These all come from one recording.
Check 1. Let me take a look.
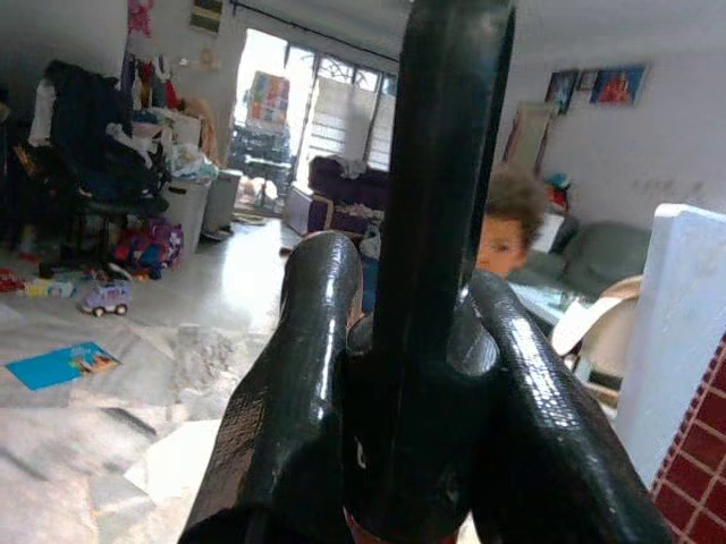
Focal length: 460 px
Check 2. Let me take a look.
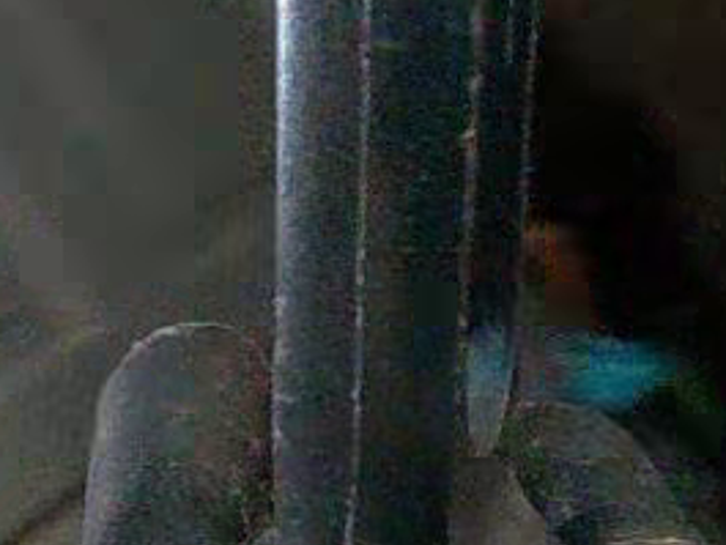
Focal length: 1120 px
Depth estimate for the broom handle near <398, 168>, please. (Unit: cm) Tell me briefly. About 5.9 cm from the camera.
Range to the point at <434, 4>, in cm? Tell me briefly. Depth: 6.0 cm.
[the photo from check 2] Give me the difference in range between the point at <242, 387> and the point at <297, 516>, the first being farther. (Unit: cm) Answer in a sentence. The point at <242, 387> is 2.5 cm farther back.
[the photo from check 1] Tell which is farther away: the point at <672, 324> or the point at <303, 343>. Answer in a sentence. The point at <672, 324> sits farther back.
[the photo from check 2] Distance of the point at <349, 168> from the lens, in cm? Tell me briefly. Looks like 6.0 cm.
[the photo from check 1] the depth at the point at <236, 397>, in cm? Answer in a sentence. The camera is 6.3 cm from the point at <236, 397>.
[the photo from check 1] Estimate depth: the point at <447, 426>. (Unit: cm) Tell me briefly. 6.0 cm from the camera.
